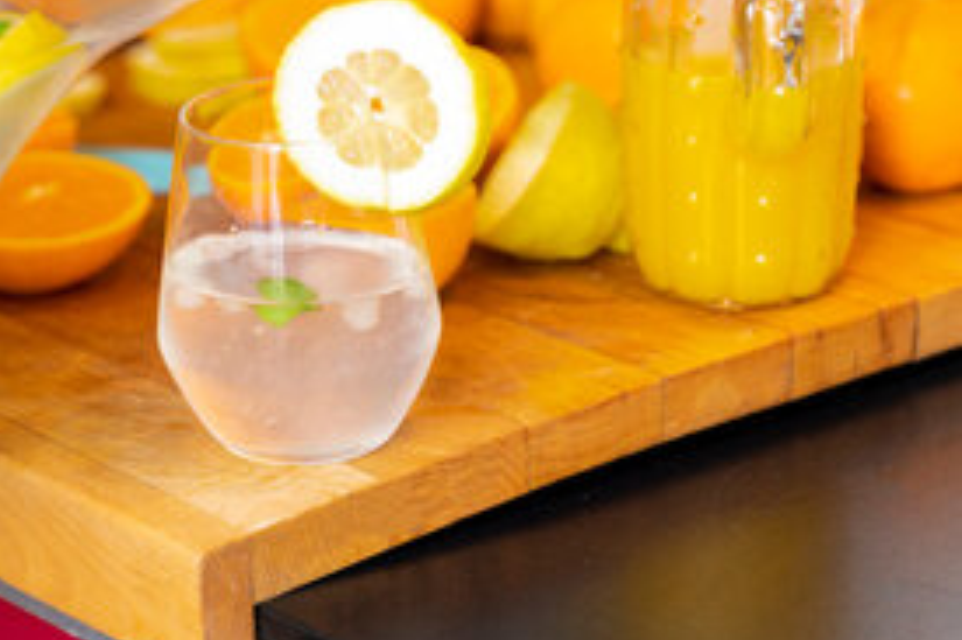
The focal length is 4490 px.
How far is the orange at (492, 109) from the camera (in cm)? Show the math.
Edge pixels: (470, 46), (485, 159)
Actual size ≈ 3.8 cm
Size in pixels = √((485 − 470)² + (159 − 46)²) = 114 px
Depth = focal length × actual size / size in pixels = 4490 × 3.8 / 114 = 149.7 cm
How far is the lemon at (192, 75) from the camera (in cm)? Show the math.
Edge pixels: (125, 73), (246, 73)
Actual size ≈ 4.5 cm
Size in pixels = 246 − 125 = 121 px
Depth = focal length × actual size / size in pixels = 4490 × 4.5 / 121 = 167.0 cm
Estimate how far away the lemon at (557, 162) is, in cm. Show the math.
Edge pixels: (561, 84), (561, 261)
Actual size ≈ 5.7 cm
Size in pixels = 261 − 84 = 177 px
Depth = focal length × actual size / size in pixels = 4490 × 5.7 / 177 = 144.6 cm
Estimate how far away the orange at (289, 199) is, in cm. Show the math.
Edge pixels: (206, 133), (470, 248)
Actual size ≈ 8.3 cm
Size in pixels = √((470 − 206)² + (248 − 133)²) = 288 px
Depth = focal length × actual size / size in pixels = 4490 × 8.3 / 288 = 129.4 cm
